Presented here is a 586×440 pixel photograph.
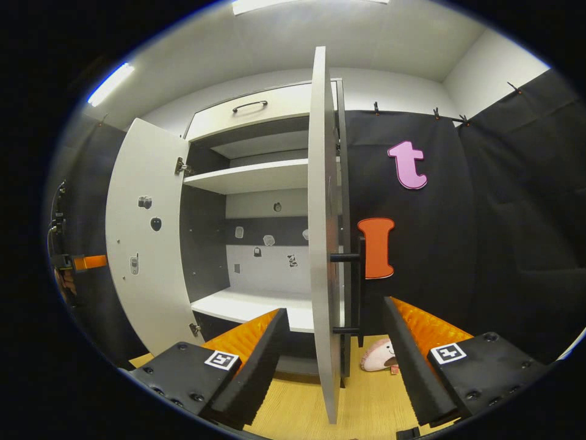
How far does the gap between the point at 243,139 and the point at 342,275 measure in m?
0.558

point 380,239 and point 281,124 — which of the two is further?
point 380,239

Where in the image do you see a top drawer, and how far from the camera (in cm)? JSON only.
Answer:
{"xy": [251, 110], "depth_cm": 50.5}

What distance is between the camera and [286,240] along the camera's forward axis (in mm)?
695

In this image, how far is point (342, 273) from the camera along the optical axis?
40.5 centimetres

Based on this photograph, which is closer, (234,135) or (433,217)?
(234,135)

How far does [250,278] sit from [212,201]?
1.187ft

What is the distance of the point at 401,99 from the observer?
4.207 ft

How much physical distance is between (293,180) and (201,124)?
1.385ft

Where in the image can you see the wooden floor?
(367, 397)

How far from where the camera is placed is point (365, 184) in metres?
0.845

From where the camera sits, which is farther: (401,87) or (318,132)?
(401,87)

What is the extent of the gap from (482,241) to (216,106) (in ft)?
4.442

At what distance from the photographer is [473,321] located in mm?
549

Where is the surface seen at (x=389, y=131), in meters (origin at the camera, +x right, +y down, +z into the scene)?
(0.476, -0.535, 0.829)

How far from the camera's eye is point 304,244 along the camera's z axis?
0.675 metres

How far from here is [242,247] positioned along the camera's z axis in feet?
2.448

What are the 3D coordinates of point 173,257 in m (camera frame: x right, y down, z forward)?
(-0.383, 0.126, 0.525)

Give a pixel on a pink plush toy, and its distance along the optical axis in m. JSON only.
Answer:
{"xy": [379, 356], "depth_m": 0.488}

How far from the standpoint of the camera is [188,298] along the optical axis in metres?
0.544
